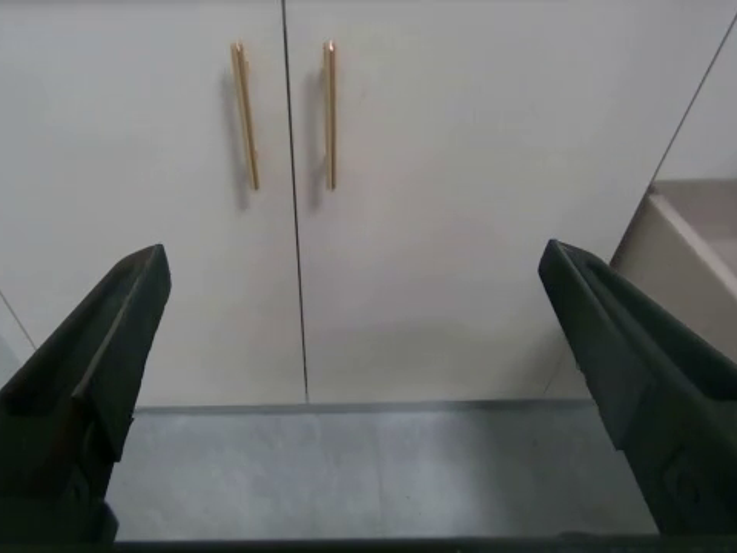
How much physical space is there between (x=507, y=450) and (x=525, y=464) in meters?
0.040

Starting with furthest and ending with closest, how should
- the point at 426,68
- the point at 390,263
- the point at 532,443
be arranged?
the point at 532,443
the point at 390,263
the point at 426,68

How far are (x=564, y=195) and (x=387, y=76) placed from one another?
26.5 centimetres

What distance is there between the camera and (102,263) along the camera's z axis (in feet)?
1.988

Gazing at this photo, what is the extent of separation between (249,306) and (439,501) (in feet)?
1.689

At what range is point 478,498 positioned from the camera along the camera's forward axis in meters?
0.907

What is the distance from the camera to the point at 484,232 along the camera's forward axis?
2.084 feet

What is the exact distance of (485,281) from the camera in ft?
2.291

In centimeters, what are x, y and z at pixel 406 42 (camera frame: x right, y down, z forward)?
(3.3, -21.4, 45.9)

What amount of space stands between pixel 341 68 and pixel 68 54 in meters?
0.254

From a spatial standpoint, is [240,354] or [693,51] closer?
[693,51]

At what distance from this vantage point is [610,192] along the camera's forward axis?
61.1 cm

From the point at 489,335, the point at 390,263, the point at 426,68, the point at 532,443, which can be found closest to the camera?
the point at 426,68

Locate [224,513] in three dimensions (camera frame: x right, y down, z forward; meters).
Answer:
(-0.258, 0.426, 0.858)

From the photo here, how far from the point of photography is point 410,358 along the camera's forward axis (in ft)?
2.661

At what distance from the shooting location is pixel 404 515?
880 millimetres

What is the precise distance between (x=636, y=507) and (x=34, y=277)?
3.403 feet

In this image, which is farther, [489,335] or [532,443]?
[532,443]

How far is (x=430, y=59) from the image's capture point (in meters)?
0.473

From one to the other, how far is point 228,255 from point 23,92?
278mm

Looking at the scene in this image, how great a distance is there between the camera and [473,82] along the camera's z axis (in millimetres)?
493

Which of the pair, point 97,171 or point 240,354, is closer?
point 97,171

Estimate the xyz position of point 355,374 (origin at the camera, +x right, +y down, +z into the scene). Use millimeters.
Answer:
(-24, 162, 828)
